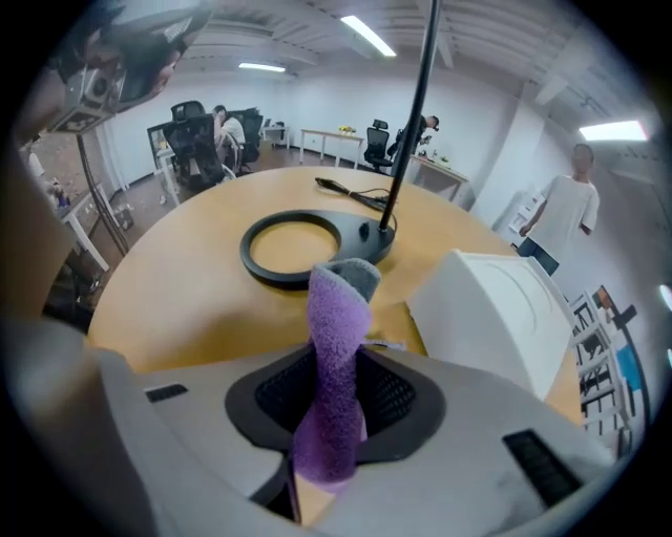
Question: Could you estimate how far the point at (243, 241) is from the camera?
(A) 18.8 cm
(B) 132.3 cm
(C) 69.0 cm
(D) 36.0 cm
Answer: (A)

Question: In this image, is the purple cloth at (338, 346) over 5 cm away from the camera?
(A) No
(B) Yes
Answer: (B)

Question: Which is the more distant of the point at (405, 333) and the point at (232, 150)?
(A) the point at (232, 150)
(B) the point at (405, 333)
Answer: (A)

